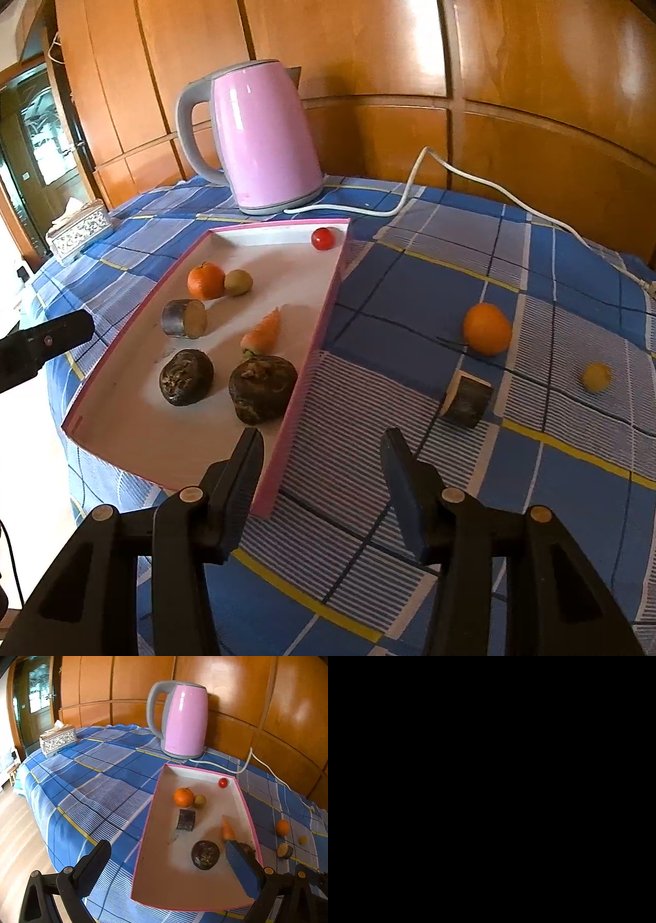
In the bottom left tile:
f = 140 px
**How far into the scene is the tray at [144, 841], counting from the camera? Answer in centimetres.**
18.8 centimeters or so.

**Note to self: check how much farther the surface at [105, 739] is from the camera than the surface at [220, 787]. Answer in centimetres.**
Something like 21.6 centimeters.

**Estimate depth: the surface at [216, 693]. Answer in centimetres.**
Close to 41.2 centimeters.

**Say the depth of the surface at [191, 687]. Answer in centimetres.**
I'd estimate 29.5 centimeters.

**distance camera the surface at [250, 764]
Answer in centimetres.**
It's about 46.9 centimeters away.

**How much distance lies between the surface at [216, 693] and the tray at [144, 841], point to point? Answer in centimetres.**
It's about 55.4 centimeters.

